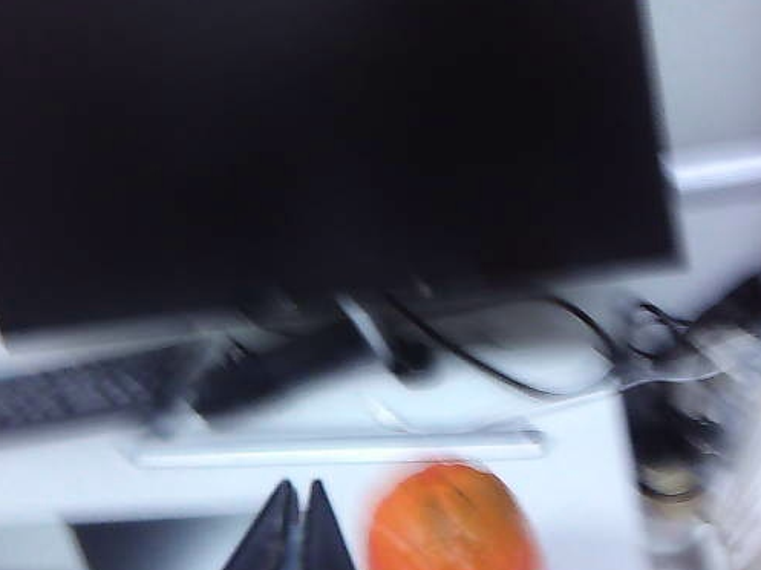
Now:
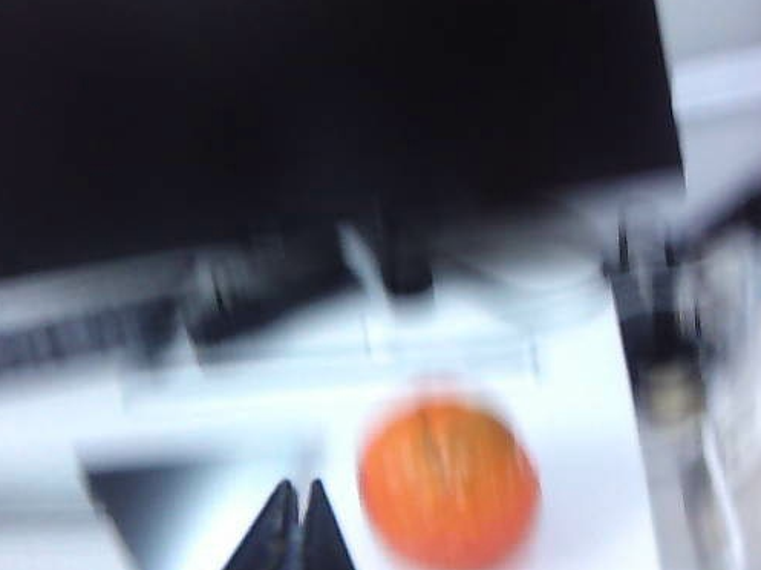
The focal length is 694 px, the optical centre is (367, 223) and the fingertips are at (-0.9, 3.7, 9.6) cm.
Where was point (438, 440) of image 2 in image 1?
[444, 505]
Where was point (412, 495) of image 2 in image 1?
[419, 557]
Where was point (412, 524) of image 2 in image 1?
out of view
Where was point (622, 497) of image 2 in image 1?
out of view
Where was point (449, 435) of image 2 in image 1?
[455, 502]
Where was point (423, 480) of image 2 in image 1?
[429, 542]
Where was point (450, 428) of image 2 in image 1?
[456, 495]
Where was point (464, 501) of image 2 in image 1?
[472, 567]
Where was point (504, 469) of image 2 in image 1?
[511, 539]
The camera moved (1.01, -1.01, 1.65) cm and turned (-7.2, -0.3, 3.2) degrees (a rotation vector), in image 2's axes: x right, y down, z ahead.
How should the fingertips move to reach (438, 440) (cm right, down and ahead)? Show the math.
Match in image 1: (444, 505)
Lens distortion: small
With the camera's turn undone = (444, 505) rotated by (7.2, 0.3, -3.2) degrees = (457, 403)
Disparity in y = 403 - 440 = -37 px
Pixels from centre = 403 - 223 = 180 px
Depth = (focal length × move down - pixels from centre × move ahead) / disparity = (694 × (-1.01) - 180 × 1.65) / (-37) = (-700.94 - 297) / (-37) = -997.94 / (-37) = 27.0 cm
Right of the camera = (x - centre x) × depth / focal length = (438 - 367) × 27.0 / 694 = 2.8 cm
Down from the camera = (y - centre y) × depth / focal length = (440 - 223) × 27.0 / 694 = 8.4 cm
From the fingertips = (right, down, depth) - fingertips = (2.8, 8.4, 27.0) - (-0.9, 3.7, 9.6) = (3.7, 4.7, 17.4) cm
Between the fingers? no
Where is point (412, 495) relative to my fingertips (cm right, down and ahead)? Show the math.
Match in image 1: (419, 557)
Lens distortion: small
With the camera's turn undone = (419, 557) rotated by (7.2, 0.3, -3.2) degrees = (435, 452)
Disparity in y = 452 - 495 = -43 px
Pixels from centre = 452 - 223 = 229 px
Depth = (focal length × move down - pixels from centre × move ahead) / disparity = (694 × (-1.01) - 229 × 1.65) / (-43) = (-700.94 - 377.85) / (-43) = -1078.79 / (-43) = 25.1 cm
Right of the camera = (x - centre x) × depth / focal length = (412 - 367) × 25.1 / 694 = 1.6 cm
Down from the camera = (y - centre y) × depth / focal length = (495 - 223) × 25.1 / 694 = 9.8 cm
From the fingertips = (right, down, depth) - fingertips = (1.6, 9.8, 25.1) - (-0.9, 3.7, 9.6) = (2.5, 6.1, 15.5) cm
Between the fingers? no
